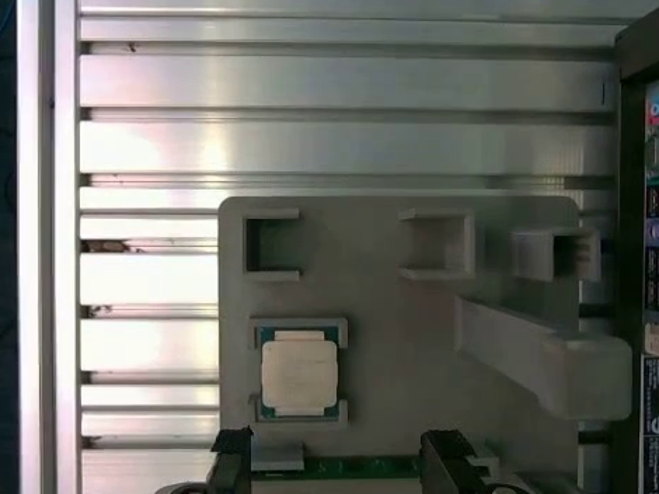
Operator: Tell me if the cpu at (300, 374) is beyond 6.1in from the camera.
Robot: yes
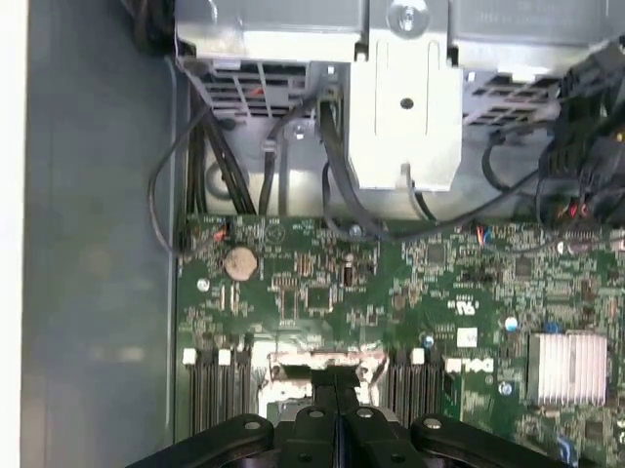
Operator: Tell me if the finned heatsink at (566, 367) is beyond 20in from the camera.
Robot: no
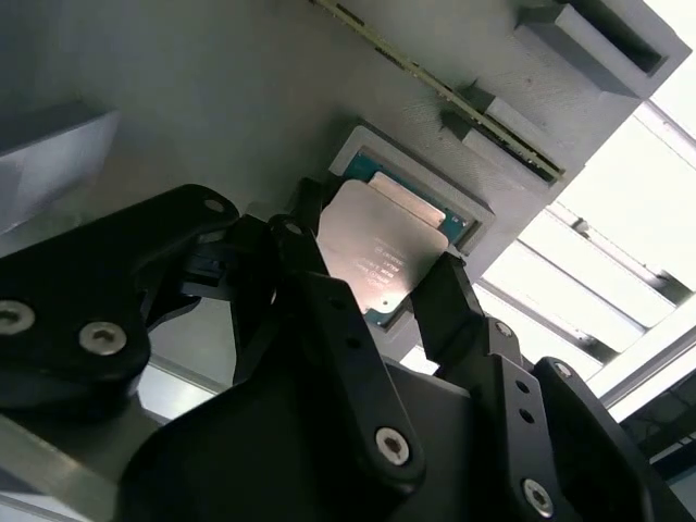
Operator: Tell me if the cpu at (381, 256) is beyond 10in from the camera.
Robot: no
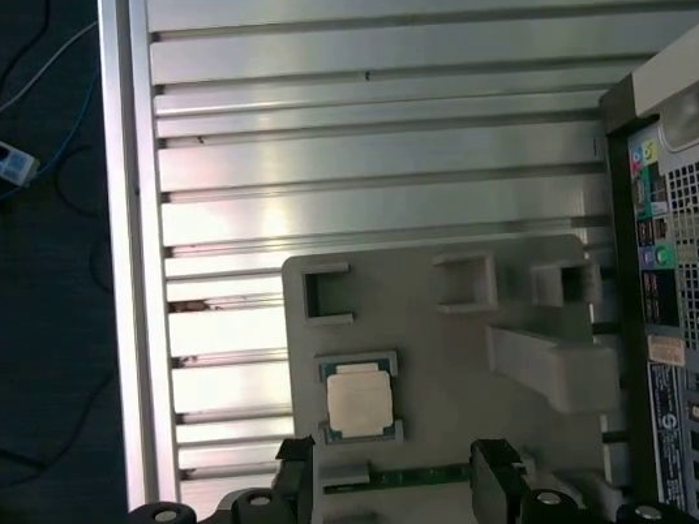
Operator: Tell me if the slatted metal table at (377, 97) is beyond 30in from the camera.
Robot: no
